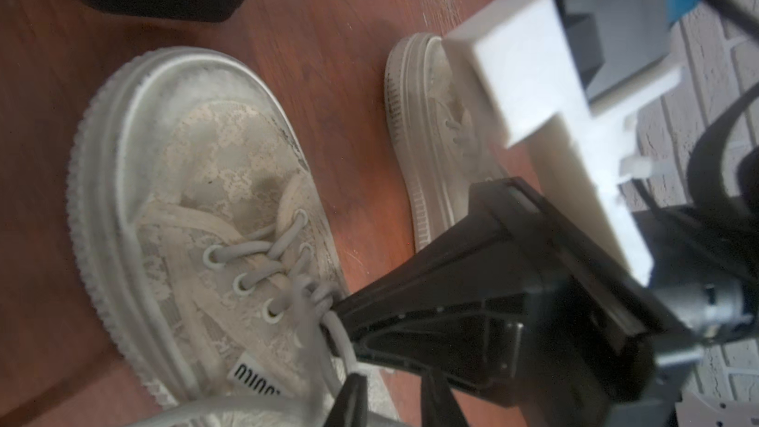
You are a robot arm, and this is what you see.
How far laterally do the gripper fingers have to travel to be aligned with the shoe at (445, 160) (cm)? 4.1 centimetres to the right
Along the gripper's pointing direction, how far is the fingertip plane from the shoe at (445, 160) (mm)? 186 millimetres
